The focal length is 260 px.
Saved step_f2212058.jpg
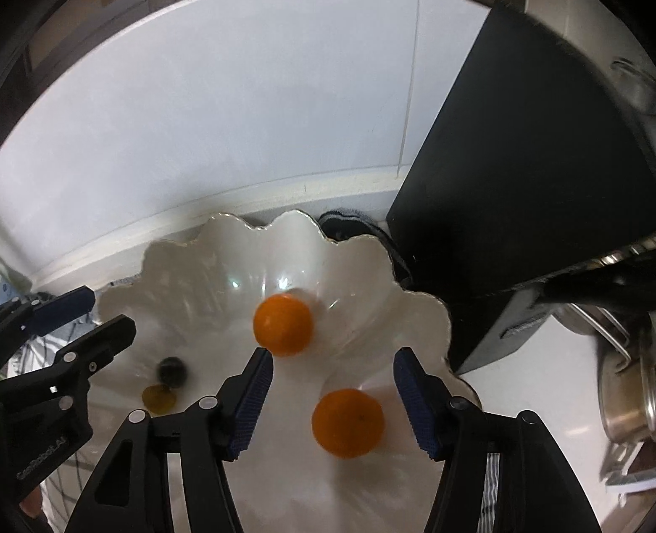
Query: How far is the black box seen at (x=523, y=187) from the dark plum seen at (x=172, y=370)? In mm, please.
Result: 247
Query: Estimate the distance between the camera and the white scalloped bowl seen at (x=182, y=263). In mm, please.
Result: 191
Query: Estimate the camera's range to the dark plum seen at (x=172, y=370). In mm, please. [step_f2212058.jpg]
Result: 167
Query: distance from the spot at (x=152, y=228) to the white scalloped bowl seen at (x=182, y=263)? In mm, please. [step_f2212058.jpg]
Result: 84
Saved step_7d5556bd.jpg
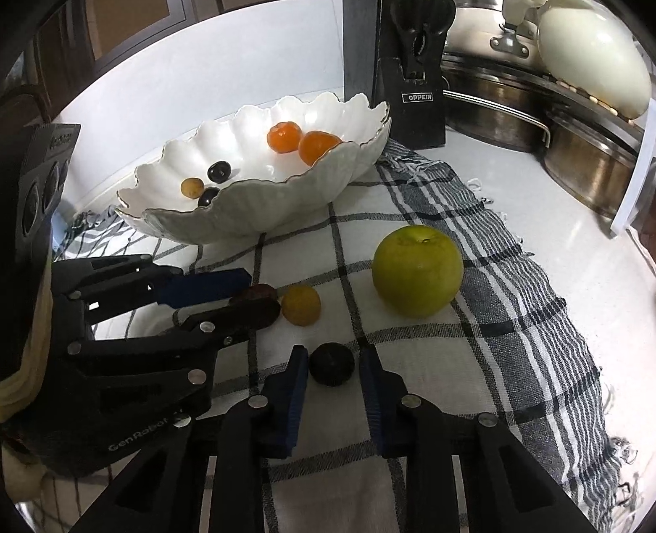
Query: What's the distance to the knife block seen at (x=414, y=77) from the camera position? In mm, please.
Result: 226
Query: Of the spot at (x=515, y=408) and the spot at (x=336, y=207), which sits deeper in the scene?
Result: spot at (x=336, y=207)
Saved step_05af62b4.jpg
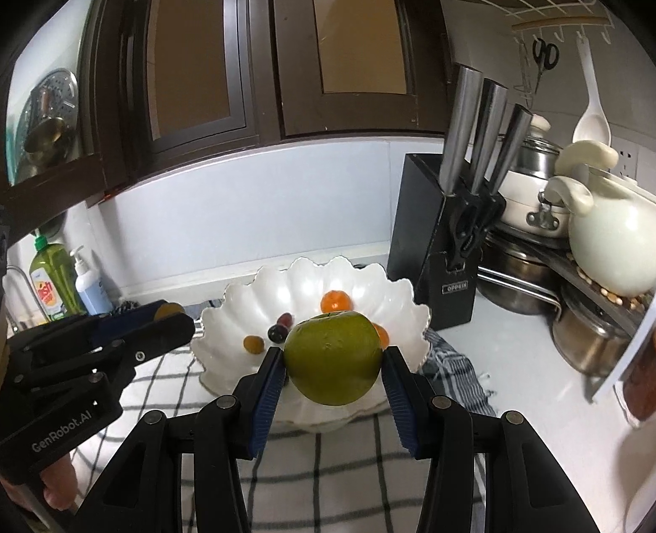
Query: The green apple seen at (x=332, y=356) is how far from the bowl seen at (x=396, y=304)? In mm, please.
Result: 248
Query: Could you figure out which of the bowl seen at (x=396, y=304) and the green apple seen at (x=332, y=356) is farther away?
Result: bowl
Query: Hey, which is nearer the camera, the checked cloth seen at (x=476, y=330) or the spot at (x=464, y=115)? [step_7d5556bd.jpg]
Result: checked cloth seen at (x=476, y=330)
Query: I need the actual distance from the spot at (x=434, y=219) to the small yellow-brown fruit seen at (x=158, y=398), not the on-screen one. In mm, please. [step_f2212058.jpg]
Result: 241
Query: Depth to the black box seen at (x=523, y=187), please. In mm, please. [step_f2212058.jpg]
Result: 76
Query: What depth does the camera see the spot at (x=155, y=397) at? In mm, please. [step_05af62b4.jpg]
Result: 262
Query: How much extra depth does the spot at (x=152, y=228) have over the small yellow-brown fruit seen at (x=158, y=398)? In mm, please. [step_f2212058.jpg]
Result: 76
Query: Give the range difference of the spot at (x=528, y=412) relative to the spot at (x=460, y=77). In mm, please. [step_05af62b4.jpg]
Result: 42
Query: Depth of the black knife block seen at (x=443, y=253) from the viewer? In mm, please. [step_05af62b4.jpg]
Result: 299
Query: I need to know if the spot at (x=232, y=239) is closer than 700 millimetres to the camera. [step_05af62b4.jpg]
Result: Yes
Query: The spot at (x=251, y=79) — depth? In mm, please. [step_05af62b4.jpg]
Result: 370
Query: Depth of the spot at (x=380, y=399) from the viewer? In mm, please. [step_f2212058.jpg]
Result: 156
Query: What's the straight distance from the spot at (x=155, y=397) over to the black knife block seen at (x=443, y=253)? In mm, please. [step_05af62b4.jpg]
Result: 428
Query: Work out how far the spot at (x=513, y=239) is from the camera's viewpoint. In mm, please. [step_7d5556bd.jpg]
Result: 158
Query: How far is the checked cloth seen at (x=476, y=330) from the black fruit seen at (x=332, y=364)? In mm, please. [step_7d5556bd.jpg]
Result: 82
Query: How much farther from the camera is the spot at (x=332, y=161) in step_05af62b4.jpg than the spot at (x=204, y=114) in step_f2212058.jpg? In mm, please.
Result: 235
